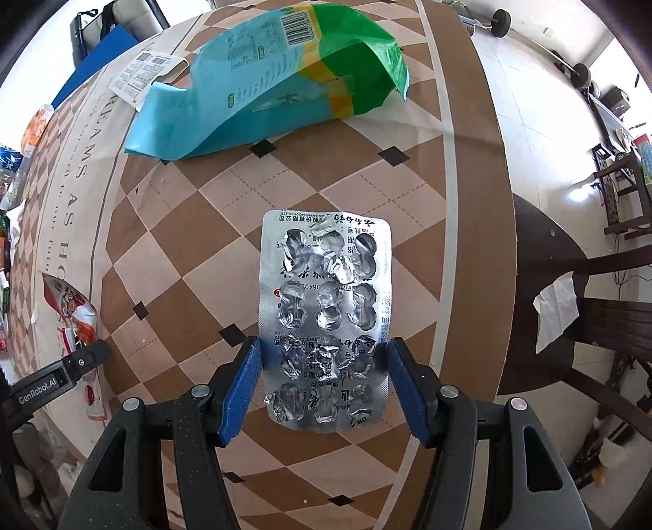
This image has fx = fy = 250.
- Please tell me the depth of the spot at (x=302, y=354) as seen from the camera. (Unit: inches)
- 4.3 in, roughly.
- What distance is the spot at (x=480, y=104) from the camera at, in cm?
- Maybe 13.4 cm.
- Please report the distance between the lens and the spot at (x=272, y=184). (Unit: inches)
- Estimated at 5.8 in.
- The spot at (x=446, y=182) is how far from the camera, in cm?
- Roughly 13.6 cm from the viewpoint.
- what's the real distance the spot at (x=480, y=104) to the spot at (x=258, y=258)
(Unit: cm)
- It comes to 20.3 cm.
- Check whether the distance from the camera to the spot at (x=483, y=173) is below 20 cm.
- yes
